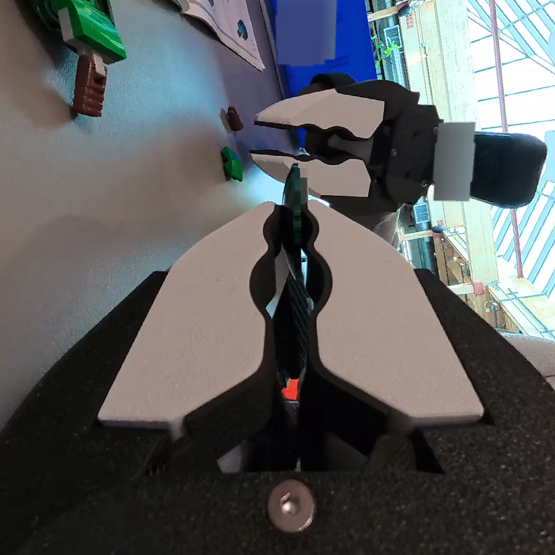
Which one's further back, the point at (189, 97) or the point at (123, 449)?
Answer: the point at (189, 97)
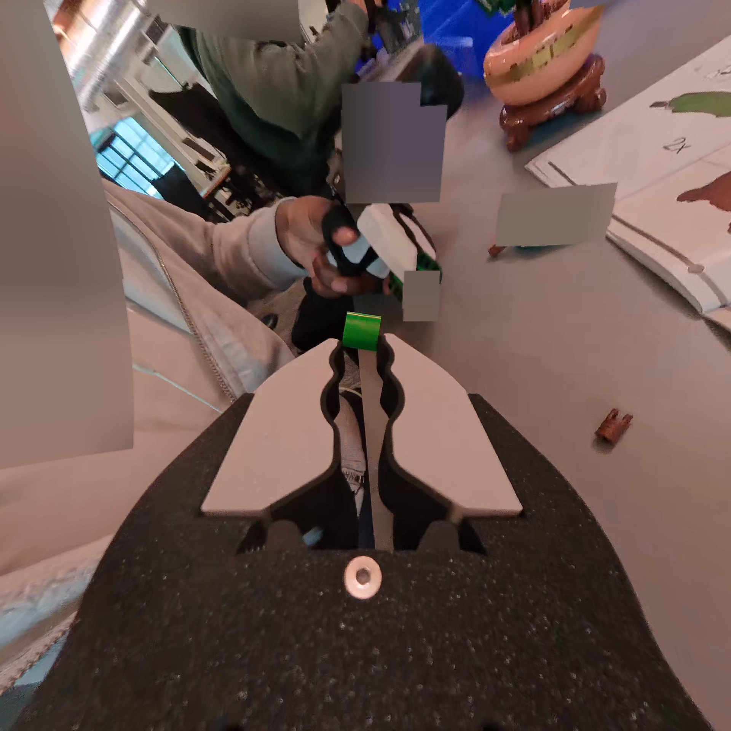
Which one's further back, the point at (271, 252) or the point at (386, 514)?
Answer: the point at (271, 252)
